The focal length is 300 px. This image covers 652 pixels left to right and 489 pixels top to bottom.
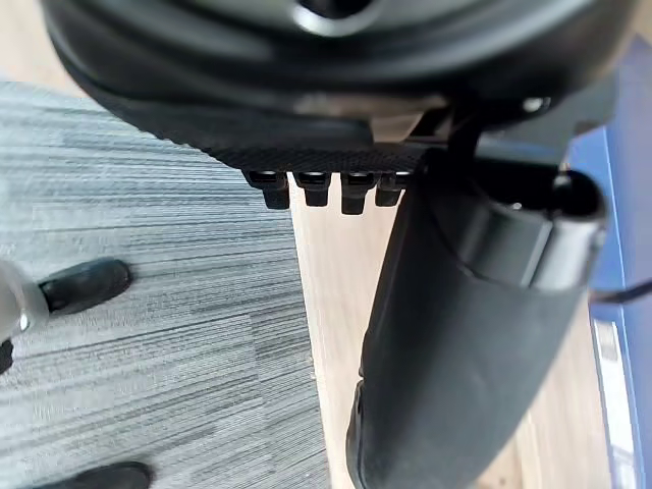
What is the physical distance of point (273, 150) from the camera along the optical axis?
0.065m

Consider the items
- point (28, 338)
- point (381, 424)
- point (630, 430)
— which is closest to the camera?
point (381, 424)

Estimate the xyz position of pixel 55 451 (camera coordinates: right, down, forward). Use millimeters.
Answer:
(-422, 286, 438)

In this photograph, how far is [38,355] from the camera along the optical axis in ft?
1.442

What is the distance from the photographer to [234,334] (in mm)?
579

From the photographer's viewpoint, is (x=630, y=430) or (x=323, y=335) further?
(x=323, y=335)

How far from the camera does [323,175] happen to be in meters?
0.120

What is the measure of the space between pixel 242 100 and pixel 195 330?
57.7 cm

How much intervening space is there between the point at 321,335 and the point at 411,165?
57.4 centimetres

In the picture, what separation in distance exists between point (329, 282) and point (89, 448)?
46.7cm

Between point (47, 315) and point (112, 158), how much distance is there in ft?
0.866

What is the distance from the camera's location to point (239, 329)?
585mm

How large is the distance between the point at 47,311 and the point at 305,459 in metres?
0.526

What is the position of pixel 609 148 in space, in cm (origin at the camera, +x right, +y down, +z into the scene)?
(25.9, -10.6, 28.8)

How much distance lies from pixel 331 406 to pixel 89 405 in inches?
16.12

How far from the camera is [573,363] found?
259 mm

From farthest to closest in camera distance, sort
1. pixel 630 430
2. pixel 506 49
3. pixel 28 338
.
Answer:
pixel 28 338 > pixel 630 430 > pixel 506 49

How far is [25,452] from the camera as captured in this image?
42.0 cm

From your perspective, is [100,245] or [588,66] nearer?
[588,66]

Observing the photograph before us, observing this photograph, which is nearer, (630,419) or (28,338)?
(630,419)

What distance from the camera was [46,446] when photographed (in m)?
0.434

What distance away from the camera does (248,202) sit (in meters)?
0.613

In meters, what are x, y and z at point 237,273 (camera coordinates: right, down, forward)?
(-0.198, 0.028, 0.591)
